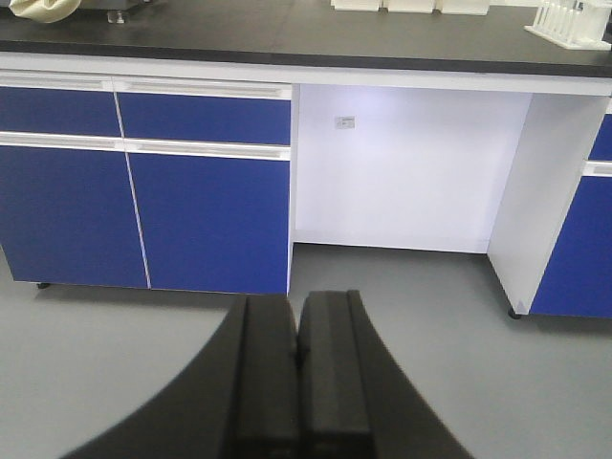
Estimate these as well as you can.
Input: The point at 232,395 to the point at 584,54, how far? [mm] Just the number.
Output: 1192
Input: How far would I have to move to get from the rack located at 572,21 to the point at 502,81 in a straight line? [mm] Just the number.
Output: 282
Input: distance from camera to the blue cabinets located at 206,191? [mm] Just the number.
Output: 1145
